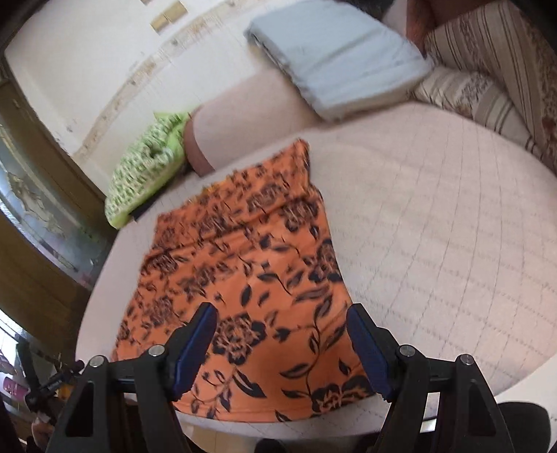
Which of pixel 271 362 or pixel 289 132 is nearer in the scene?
pixel 271 362

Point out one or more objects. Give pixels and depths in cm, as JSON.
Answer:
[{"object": "grey pillow", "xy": [340, 56], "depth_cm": 45.4}]

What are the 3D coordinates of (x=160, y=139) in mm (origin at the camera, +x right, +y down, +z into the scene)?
(-469, -357, 768)

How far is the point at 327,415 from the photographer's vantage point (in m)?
0.157

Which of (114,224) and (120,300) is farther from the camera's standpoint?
(114,224)

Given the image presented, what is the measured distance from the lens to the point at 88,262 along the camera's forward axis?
3.208ft

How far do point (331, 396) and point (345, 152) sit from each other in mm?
425

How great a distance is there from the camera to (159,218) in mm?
622

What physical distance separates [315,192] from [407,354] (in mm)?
329

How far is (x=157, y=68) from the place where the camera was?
0.751m

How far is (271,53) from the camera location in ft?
1.709

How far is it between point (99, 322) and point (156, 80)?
104.9 centimetres

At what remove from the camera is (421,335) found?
0.551 ft

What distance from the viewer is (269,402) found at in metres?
0.178

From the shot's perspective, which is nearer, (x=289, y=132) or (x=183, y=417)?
(x=183, y=417)

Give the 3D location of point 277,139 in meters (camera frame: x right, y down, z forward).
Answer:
(-0.002, -0.283, 0.694)

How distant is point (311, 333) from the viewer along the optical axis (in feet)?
0.703

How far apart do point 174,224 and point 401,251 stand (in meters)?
0.522
